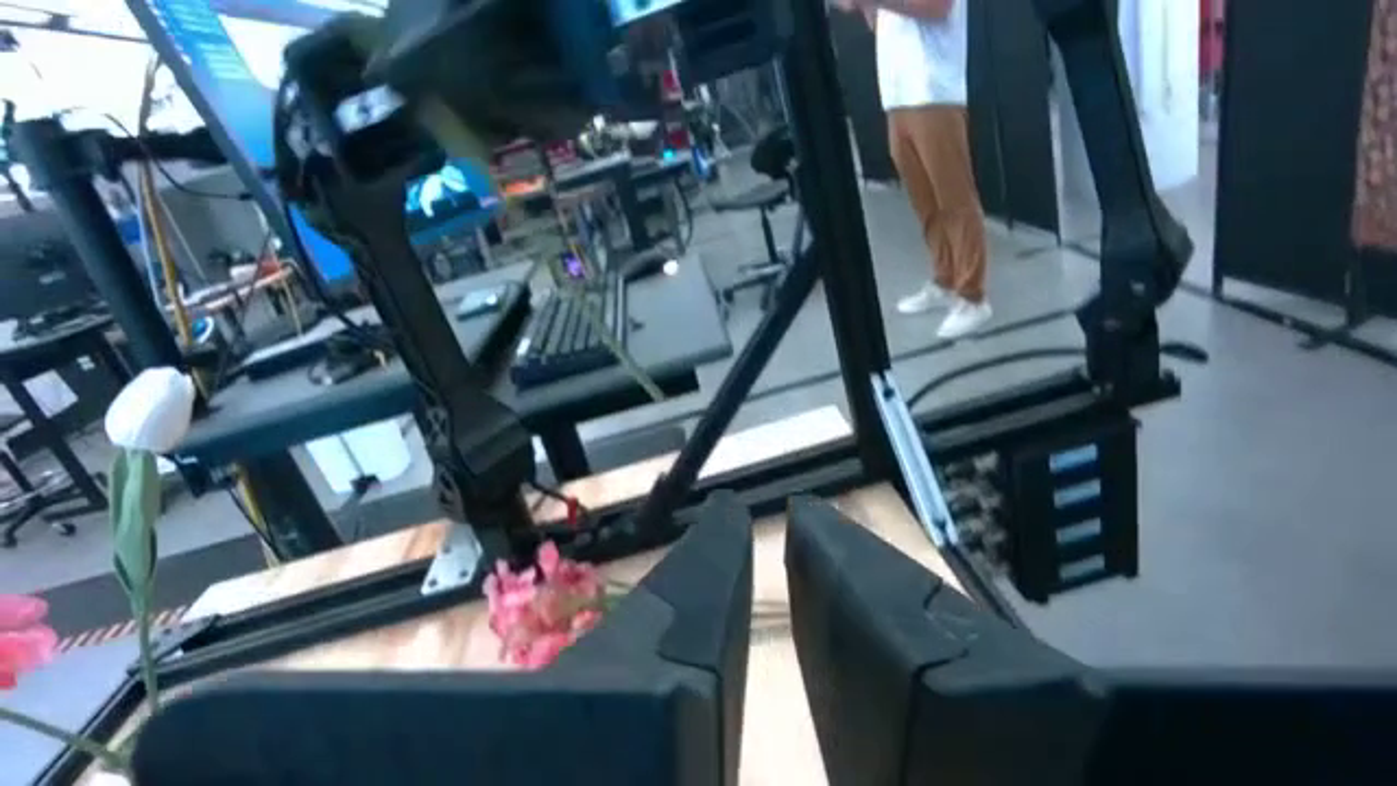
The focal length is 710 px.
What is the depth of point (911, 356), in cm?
284.5
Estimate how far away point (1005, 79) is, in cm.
349.2
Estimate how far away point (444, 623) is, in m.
0.64
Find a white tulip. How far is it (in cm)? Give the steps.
Position in the image: (153, 407)
Edge pixels: (142, 447), (158, 368)
Apparent span = sqrt((158 - 142)**2 + (447 - 368)**2) = 81 px
Physical span ~ 4.4 cm
Distance from the camera = focal length * physical span / apparent span = 710 * 4.4 / 81 = 38.6 cm
